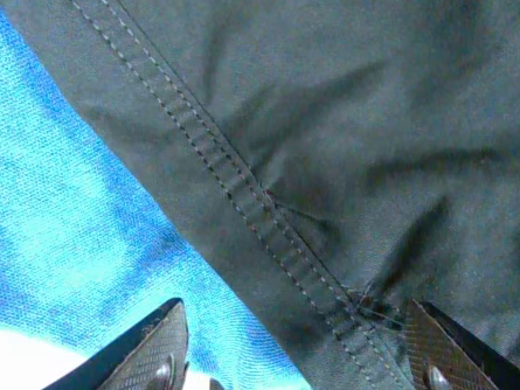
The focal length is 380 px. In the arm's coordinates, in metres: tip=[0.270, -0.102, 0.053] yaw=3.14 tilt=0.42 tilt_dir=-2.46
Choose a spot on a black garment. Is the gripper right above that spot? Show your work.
Black garment: at (425, 122)
Spot straight below the gripper: (269, 263)
Offset right in the picture ≈ 0.059 m
Offset up in the picture ≈ 0.047 m
Picture right, in the arm's axes = (cos(yaw), sin(yaw)) = (cos(3.14), sin(3.14)) = (-1.000, 0.002)
Picture up, in the arm's axes = (-sin(yaw), cos(yaw)) = (-0.002, -1.000)
Move = offset right × picture right + offset up × picture up = 0.059 × (-1.000, 0.002) + 0.047 × (-0.002, -1.000) = (-0.059, -0.047) m
Target = tip + move = (0.270, -0.102) + (-0.059, -0.047) = (0.211, -0.149) m
Distance to move = √((-0.059)² + (-0.047)²) = 0.075 m
Lined up (within 0.02 m)? 0.075 ≥ 0.02, so no
